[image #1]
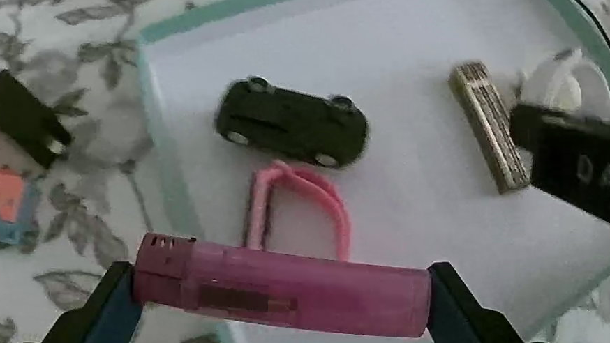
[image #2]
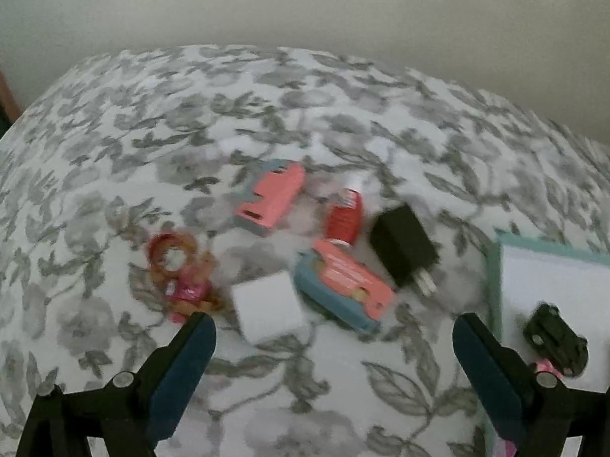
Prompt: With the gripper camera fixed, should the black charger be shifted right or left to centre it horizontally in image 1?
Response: Right

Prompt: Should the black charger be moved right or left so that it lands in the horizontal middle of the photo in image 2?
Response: Left

